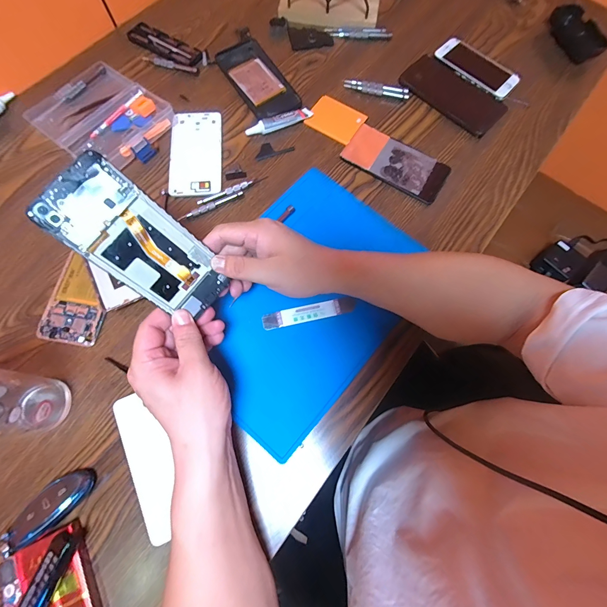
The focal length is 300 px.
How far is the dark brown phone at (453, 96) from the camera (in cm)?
48.4
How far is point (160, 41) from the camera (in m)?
0.49
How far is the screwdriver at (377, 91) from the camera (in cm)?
48.2
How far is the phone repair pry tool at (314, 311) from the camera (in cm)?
37.5
